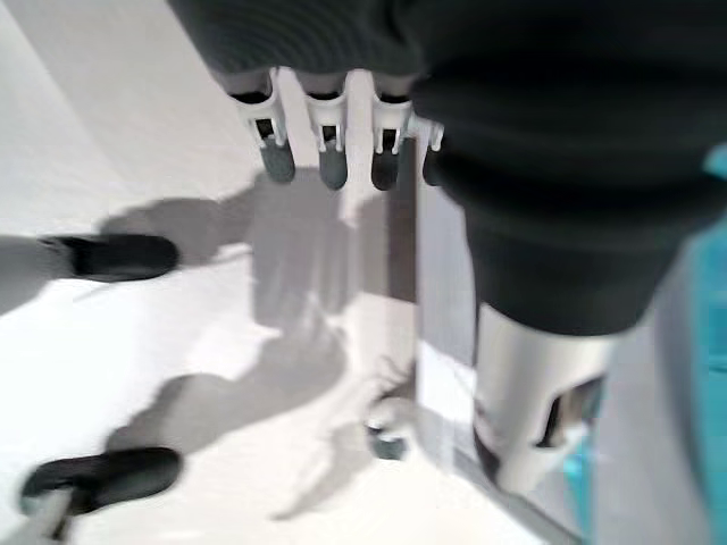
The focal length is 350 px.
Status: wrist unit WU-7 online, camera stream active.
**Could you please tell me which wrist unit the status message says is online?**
The status message says that wrist unit WU-7 is online.

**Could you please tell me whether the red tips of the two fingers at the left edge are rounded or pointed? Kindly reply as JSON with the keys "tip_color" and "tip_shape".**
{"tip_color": "black, not red", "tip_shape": "rounded"}

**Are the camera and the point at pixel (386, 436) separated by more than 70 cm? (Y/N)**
N

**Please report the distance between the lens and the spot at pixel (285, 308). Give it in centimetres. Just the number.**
60.1

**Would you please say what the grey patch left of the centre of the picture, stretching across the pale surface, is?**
It is a shadow cast on the pale surface.

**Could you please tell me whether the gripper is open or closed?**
It looks open.

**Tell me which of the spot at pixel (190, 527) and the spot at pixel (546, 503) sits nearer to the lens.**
spot at pixel (546, 503)

